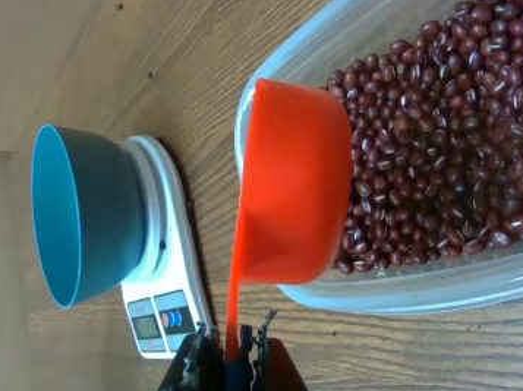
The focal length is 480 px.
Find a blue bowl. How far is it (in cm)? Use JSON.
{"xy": [88, 217], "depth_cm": 36.8}
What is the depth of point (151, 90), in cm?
48.6
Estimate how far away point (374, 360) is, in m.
0.27
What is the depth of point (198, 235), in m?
0.43
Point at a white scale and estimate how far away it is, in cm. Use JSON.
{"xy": [163, 286], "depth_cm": 43.9}
